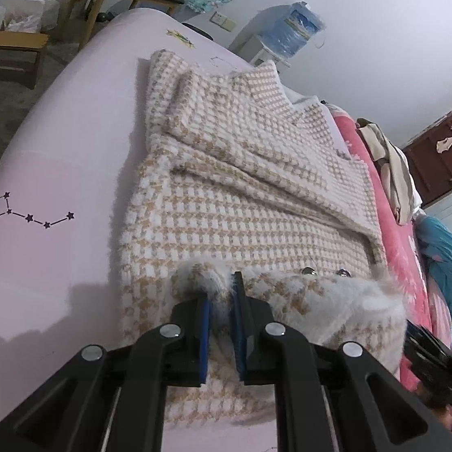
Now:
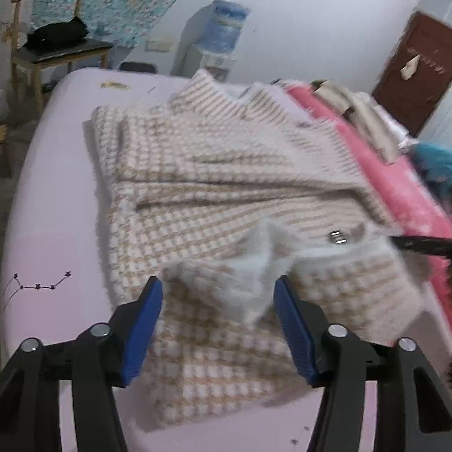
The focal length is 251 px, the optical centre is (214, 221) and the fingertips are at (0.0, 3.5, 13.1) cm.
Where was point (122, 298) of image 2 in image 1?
[128, 268]
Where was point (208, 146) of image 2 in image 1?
[259, 137]
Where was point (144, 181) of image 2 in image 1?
[190, 145]
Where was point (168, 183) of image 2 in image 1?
[215, 158]
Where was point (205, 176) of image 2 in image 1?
[251, 167]
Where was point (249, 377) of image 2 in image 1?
[234, 393]
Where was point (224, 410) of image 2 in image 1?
[201, 425]
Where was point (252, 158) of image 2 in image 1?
[296, 168]
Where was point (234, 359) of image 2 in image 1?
[225, 368]
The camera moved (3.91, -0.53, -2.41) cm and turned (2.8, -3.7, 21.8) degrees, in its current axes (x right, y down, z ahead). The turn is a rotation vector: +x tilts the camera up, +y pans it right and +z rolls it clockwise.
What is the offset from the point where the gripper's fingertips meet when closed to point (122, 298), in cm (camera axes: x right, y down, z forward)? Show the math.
In image 1: (128, 268)
Lens distortion: too large to triangulate
Depth by eye ≈ 16.8 cm
Right of the camera ≈ -6.7 cm
Down from the camera ≈ 5.6 cm
Offset = (right, down, depth) - fingertips = (-6.7, 5.6, 16.8) - (0.0, 3.5, 13.1) = (-6.7, 2.1, 3.7) cm
Between the fingers? no
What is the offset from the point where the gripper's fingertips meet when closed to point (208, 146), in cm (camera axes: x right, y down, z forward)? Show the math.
In image 1: (259, 137)
Lens distortion: small
Without the rotation = (259, 137) rotated by (-2.8, 3.7, -21.8) degrees = (243, 136)
Shift in x = 243 - 208 = 35 px
Pixels from centre = 243 - 214 = 29 px
Depth = (focal length · move right - pixels from centre · move ahead) / shift = (251 · 3.91 - 29 · (-2.41)) / 35 = (981.41 - (-69.89)) / 35 = 1051.3 / 35 = 30.0 cm
Right of the camera ≈ -0.8 cm
Down from the camera ≈ -9.4 cm
Offset = (right, down, depth) - fingertips = (-0.8, -9.4, 30.0) - (0.0, 3.5, 13.1) = (-0.8, -12.9, 16.9) cm
Between the fingers? no
